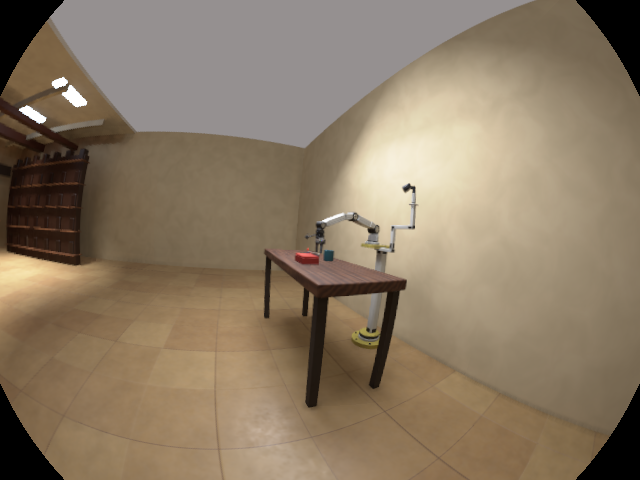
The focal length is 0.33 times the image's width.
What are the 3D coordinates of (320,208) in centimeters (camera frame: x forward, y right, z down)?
(423.8, 1.0, -63.7)

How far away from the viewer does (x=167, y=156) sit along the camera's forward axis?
159.01 inches

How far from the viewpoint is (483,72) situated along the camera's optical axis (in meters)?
1.062

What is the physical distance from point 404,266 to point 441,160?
1.152m

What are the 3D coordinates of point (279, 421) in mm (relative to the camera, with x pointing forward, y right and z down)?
(882, -233, 1042)

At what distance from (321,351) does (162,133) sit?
598.8 cm

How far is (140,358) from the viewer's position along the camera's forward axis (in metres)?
1.050

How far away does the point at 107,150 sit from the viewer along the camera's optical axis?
3.199 m

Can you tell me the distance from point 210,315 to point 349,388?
1.798 m

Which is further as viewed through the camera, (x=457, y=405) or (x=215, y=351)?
(x=215, y=351)

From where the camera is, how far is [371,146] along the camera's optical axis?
8.957ft

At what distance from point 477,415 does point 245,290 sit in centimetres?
351.5

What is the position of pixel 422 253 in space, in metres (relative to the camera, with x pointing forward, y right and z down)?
(1.899, 1.003, 0.132)

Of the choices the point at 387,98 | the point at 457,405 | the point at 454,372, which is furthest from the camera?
the point at 387,98

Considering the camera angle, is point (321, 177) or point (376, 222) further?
point (321, 177)

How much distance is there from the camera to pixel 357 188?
3.035 m

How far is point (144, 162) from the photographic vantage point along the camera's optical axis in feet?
12.399

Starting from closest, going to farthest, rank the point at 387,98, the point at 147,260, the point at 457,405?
the point at 457,405, the point at 387,98, the point at 147,260

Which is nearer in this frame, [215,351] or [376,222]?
[215,351]

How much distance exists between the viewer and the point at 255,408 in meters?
0.958

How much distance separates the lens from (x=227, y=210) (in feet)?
15.818

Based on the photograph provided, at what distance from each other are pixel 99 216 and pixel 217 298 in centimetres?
449.0

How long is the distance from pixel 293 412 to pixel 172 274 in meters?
3.894
